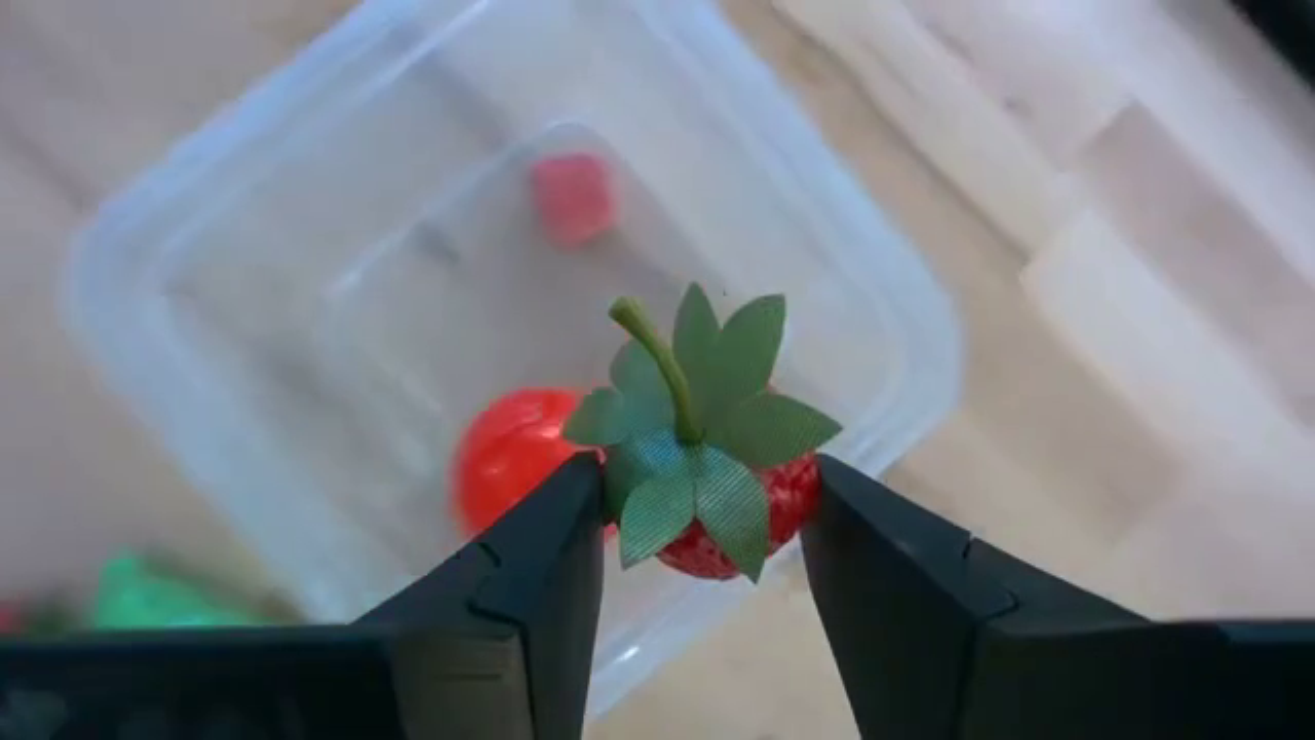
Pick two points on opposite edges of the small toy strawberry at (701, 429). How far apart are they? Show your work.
Actual size ≈ 3.7 cm
Edges: (681, 570), (717, 324)
Size in pixels = √((717 - 681)² + (570 - 324)²) = 249 px
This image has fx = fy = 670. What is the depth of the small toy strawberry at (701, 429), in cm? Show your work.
Distance from the camera = focal length × actual size / size in pixels = 670 × 3.7 / 249 = 10.0 cm
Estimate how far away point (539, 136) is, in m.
0.23
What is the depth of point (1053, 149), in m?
0.26
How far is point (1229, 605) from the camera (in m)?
0.25
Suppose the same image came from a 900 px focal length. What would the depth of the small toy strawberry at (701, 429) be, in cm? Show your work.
Distance from the camera = focal length × actual size / size in pixels = 900 × 3.7 / 249 = 13.4 cm
